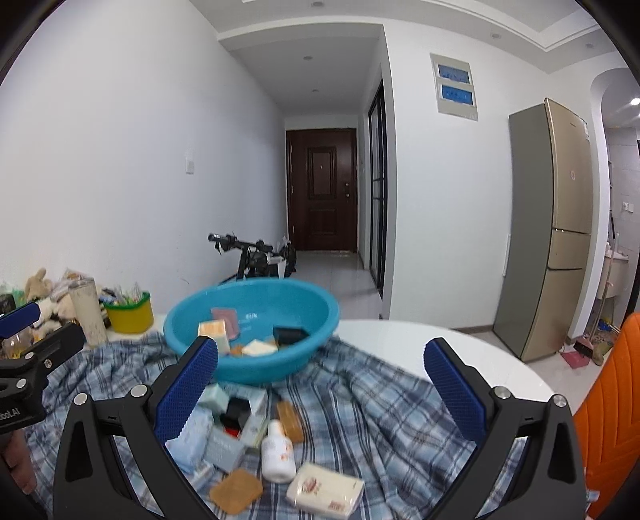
**Question:** Give me the depth of the point at (402, 177). (Unit: m)
**Answer:** Estimated at 1.42 m.

**Question:** Which object lies further away from the lens, the point at (444, 391) or the point at (311, 251)?
**Answer:** That would be the point at (311, 251).

**Question:** the depth at the point at (361, 118) (m)?
**Answer:** I'd estimate 3.20 m.

**Question:** the depth at the point at (368, 266) (m)?
**Answer:** Looks like 3.46 m.

**Question:** Am I right that the point at (360, 432) is closer to the camera than the point at (293, 395), or not?
**Answer:** yep

